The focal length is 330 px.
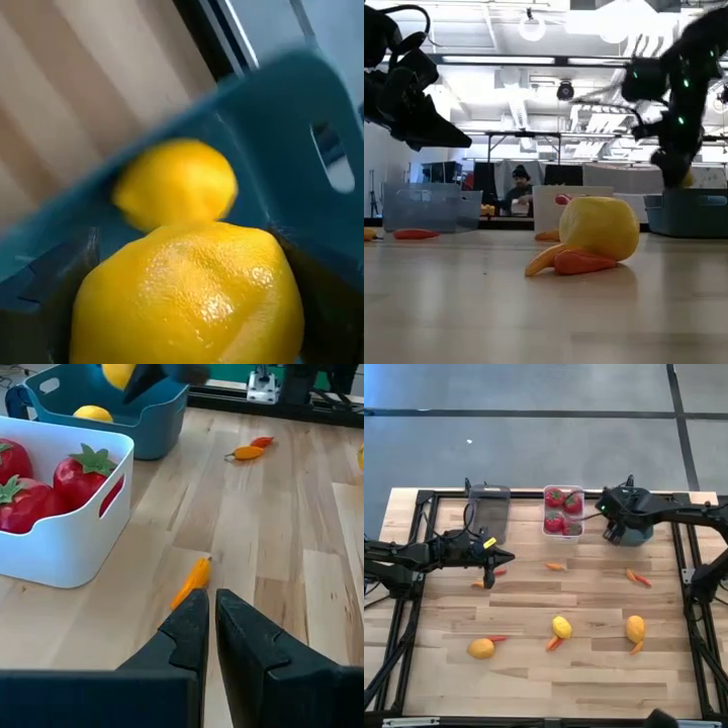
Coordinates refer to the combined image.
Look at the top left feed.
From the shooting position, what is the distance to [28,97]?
0.528 feet

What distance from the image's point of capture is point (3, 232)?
157mm

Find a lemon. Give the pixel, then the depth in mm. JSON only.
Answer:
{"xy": [189, 293], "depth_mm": 68}

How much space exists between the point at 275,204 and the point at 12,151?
0.170 m

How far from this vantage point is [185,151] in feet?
0.528

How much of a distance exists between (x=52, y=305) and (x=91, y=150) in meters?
0.127

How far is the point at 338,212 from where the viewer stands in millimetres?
204

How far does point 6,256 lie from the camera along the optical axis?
150 mm

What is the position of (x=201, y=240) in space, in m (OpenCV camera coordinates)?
(0.005, 0.014, 0.079)

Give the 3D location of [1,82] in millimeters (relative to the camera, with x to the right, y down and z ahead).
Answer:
(-88, -49, 154)

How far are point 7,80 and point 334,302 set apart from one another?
164mm

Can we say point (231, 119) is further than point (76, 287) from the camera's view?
Yes

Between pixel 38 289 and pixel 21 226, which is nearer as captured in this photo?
pixel 38 289

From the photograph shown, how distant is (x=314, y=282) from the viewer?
81 millimetres

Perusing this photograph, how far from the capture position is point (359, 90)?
6.187 ft

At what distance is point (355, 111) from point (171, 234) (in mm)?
138

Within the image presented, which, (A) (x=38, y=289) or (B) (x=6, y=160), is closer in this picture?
(A) (x=38, y=289)

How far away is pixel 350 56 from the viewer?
1827 mm
